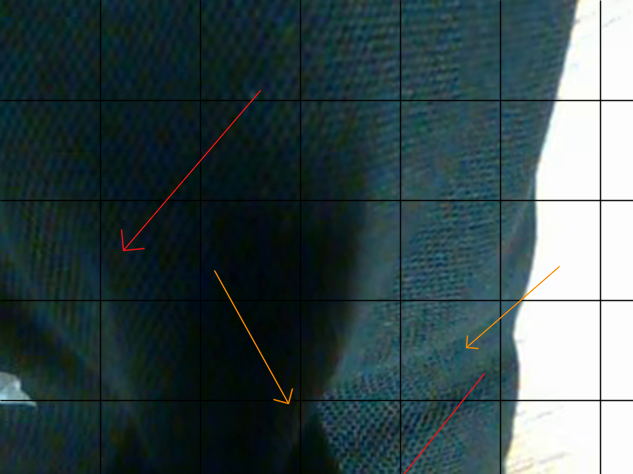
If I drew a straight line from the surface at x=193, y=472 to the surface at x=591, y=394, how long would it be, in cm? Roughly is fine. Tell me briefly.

That's roughly 10cm.

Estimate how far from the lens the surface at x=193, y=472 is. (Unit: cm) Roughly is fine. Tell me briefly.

It's 7cm away.

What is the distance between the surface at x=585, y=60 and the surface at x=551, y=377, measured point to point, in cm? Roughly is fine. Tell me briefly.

They're about 6cm apart.

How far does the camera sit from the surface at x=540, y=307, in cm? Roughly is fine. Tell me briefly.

About 14cm.

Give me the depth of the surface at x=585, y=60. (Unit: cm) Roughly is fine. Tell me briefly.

It's 12cm away.

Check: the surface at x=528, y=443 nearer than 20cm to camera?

Yes

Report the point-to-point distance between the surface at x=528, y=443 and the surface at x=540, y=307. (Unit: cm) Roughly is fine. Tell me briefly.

Best guess: 3cm.

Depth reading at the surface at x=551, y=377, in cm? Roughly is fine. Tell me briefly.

Estimated at 14cm.

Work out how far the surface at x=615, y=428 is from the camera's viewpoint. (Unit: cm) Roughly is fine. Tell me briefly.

It's 15cm away.

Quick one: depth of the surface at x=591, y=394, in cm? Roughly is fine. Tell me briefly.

Estimated at 14cm.

